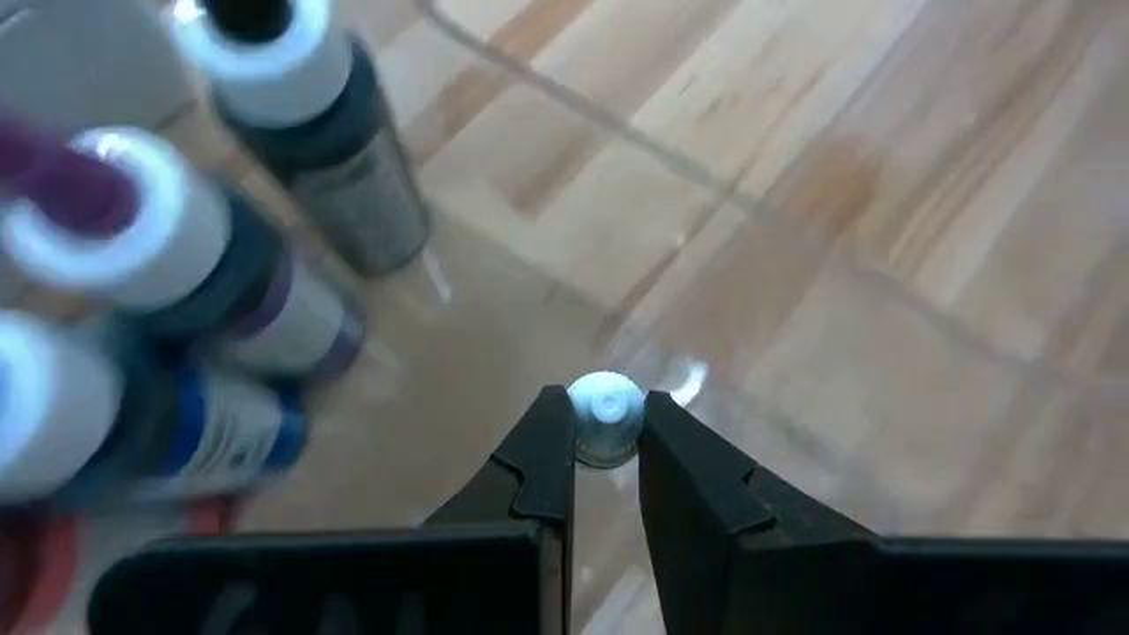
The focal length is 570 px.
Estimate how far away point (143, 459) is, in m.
0.108
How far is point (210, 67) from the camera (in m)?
0.103
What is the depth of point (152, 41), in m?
0.180
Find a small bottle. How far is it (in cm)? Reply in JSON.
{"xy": [288, 69], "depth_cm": 10.5}
